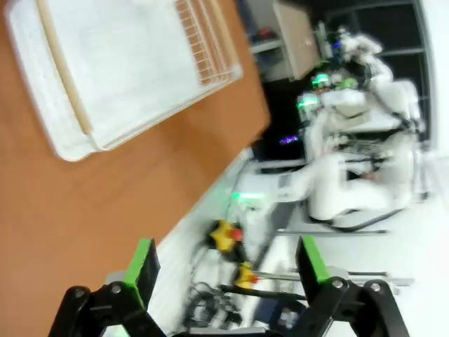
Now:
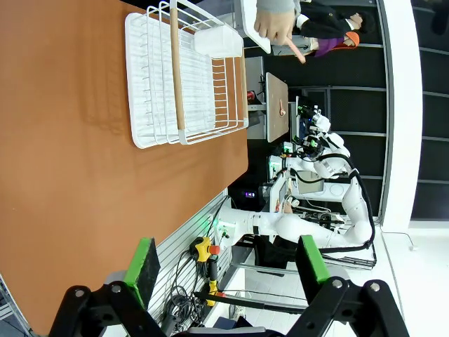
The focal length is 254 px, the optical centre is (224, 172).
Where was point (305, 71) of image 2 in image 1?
out of view
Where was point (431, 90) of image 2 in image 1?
out of view
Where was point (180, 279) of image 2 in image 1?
[200, 273]
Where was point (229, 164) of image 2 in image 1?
[236, 126]
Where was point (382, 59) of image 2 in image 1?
out of view
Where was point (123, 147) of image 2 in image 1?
[49, 168]
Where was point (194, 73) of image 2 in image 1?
[149, 30]
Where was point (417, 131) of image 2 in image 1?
out of view
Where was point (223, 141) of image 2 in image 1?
[221, 100]
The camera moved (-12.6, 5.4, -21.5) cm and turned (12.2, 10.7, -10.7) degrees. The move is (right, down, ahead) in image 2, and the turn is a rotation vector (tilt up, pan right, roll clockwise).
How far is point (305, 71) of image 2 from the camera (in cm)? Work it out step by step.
In image 1: out of view, so can't triangulate
Estimated depth ≈ 328.1 cm
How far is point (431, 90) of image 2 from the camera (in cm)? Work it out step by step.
In image 1: out of view, so can't triangulate
Estimated depth ≈ 266.1 cm
